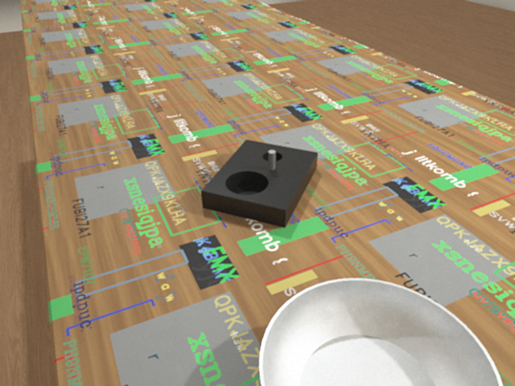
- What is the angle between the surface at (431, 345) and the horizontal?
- Approximately 39°
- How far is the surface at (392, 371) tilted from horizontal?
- Approximately 0°
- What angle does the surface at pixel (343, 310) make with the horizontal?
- Approximately 44°
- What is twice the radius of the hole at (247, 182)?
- Approximately 4 centimetres
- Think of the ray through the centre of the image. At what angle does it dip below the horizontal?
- Approximately 35°
